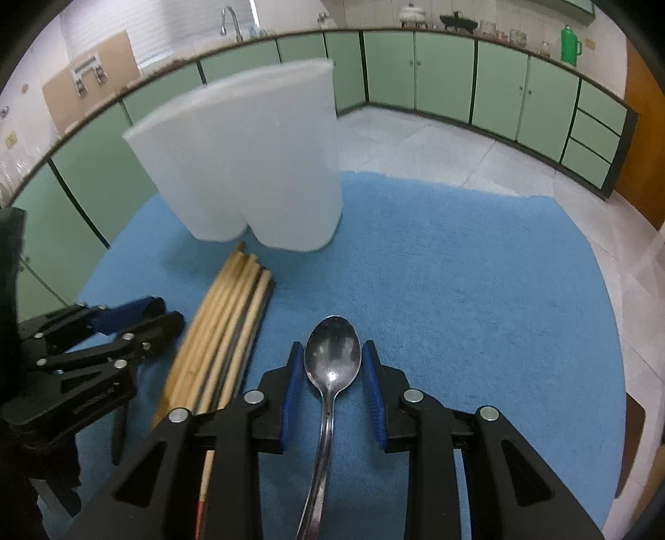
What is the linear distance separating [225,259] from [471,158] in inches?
59.28

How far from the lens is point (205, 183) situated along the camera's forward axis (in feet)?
0.489

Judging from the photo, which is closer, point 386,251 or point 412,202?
point 386,251

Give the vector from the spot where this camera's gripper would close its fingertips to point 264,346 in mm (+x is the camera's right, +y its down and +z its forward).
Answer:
(-41, 0, 12)

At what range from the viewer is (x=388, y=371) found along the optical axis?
95mm

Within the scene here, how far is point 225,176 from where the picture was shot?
0.446 feet

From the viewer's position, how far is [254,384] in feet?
0.419

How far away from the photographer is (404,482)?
89mm

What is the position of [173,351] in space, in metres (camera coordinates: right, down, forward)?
(-0.108, 0.046, 0.145)

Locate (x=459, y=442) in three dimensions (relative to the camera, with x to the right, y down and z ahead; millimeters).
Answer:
(40, 50, 62)

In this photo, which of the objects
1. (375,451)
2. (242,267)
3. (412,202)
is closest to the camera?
(375,451)

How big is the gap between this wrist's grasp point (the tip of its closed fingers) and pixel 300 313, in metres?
0.035

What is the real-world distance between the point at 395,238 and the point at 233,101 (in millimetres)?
137

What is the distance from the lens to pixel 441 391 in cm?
11.3

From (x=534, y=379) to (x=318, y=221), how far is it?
0.547 feet

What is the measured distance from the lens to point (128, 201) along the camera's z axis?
94.4cm

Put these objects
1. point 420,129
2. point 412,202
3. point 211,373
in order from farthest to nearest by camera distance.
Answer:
point 420,129 > point 412,202 > point 211,373

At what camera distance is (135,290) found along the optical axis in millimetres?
184

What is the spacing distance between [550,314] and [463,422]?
0.122 metres

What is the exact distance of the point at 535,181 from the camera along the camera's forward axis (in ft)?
3.412

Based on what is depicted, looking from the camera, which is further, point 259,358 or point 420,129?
point 420,129

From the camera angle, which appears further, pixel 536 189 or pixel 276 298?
pixel 536 189

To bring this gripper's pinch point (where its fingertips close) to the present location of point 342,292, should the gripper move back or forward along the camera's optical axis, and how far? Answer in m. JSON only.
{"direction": "forward", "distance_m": 0.027}

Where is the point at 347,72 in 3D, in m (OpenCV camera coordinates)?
(0.116, -1.660, 1.500)

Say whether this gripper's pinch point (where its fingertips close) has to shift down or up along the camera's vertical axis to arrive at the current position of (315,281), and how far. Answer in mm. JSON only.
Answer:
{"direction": "up", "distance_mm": 37}

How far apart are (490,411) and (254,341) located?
12.6cm

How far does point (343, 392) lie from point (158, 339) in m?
0.109
